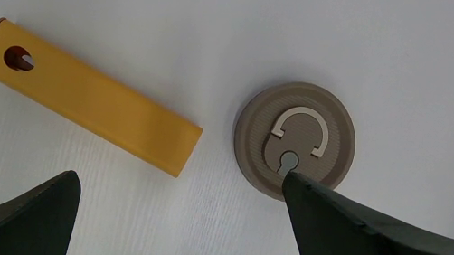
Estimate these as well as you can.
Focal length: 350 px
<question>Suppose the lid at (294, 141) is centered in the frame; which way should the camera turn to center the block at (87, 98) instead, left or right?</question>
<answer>left</answer>
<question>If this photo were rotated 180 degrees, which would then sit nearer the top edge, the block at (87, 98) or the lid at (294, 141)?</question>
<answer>the lid</answer>
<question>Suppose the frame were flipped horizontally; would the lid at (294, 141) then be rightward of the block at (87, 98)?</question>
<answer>no</answer>
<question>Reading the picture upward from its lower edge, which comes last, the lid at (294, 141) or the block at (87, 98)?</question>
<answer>the block</answer>
